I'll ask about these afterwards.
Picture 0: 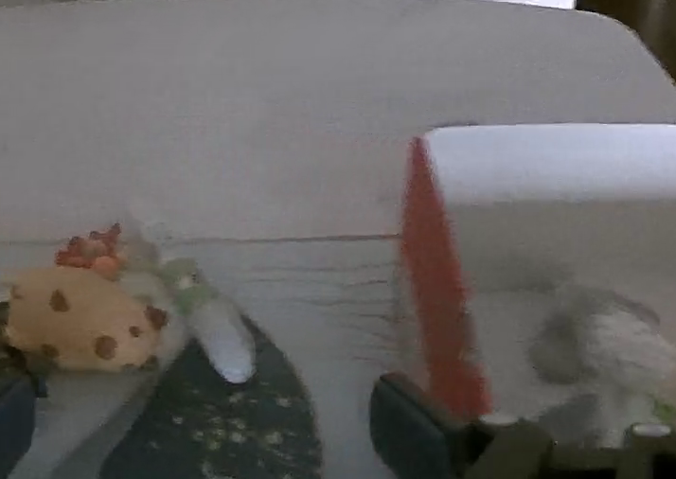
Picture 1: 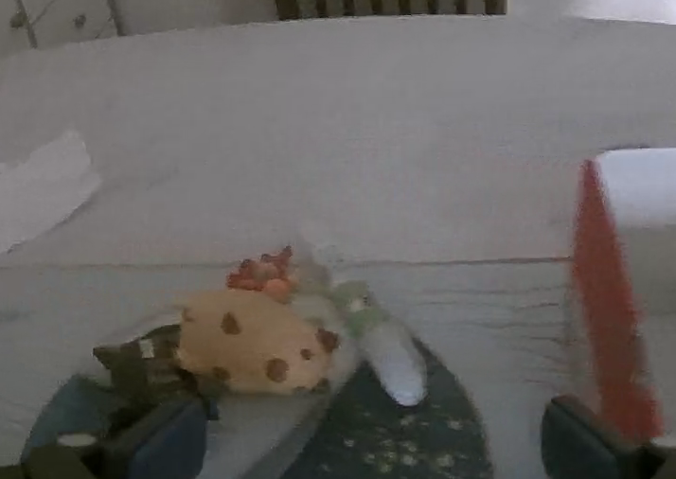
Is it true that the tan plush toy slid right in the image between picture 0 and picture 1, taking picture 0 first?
Yes
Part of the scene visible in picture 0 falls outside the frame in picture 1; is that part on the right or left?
Right
